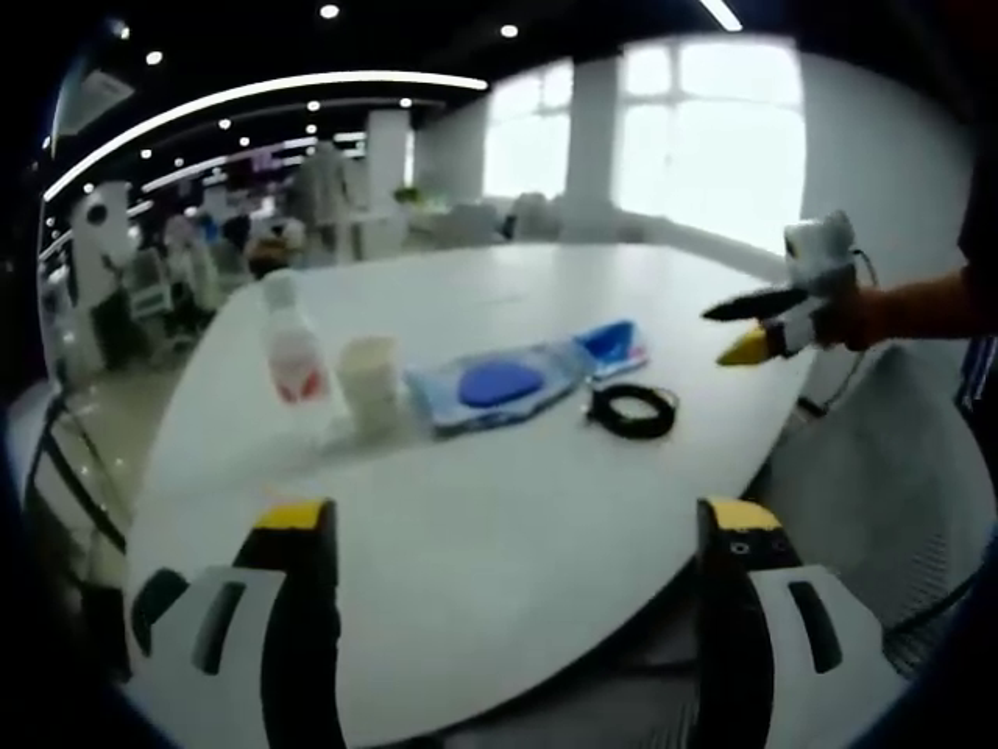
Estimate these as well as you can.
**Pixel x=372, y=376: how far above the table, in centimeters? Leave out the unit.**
7.0

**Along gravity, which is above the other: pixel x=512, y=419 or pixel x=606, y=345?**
pixel x=606, y=345

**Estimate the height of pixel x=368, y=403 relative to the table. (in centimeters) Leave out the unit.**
4.0

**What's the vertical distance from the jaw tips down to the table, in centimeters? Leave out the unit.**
12.4

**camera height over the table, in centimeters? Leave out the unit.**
23.1

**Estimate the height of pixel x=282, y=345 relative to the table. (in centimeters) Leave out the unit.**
11.6

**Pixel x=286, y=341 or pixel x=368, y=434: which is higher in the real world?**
pixel x=286, y=341

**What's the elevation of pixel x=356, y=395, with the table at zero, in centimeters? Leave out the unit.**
5.0

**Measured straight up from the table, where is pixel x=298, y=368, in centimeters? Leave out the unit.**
9.3

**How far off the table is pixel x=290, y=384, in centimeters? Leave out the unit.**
8.0

